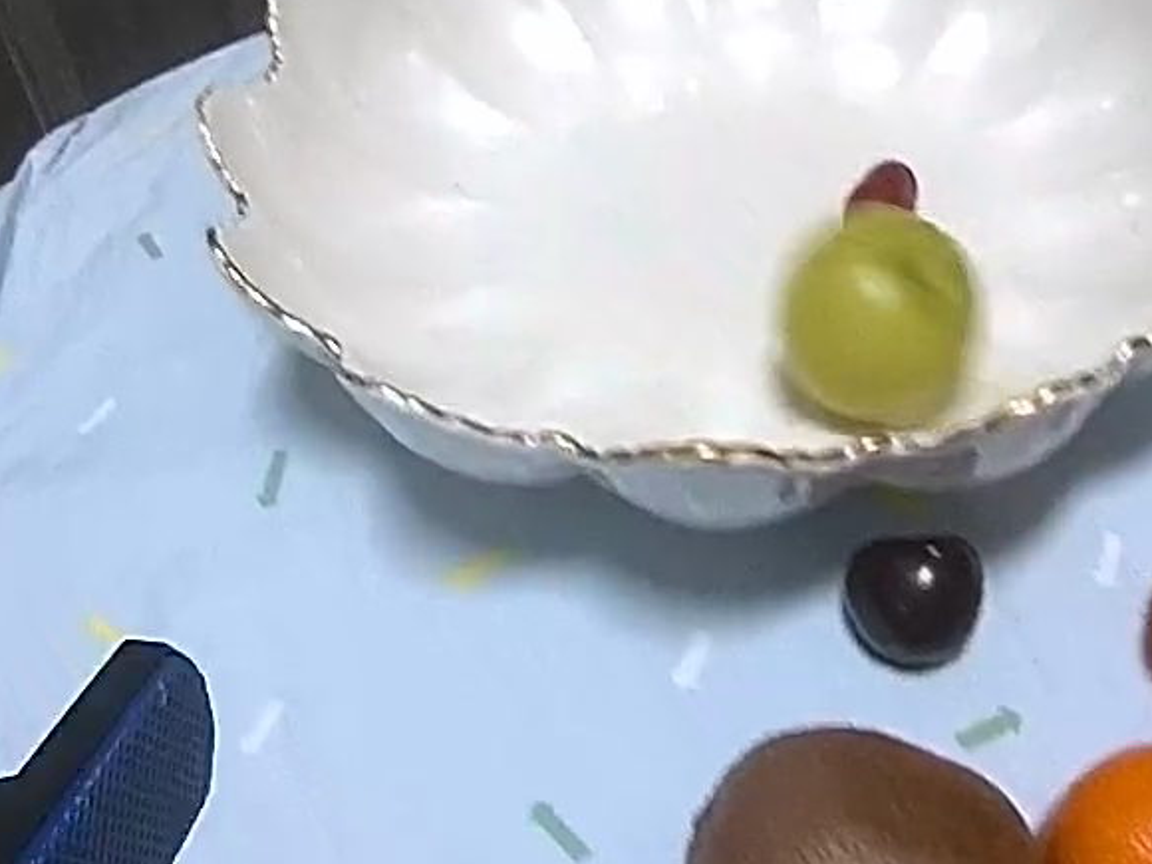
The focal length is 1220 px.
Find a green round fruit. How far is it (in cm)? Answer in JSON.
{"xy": [884, 296], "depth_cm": 25.3}
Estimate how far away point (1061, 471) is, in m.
0.283
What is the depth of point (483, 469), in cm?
24.6
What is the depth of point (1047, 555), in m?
0.267
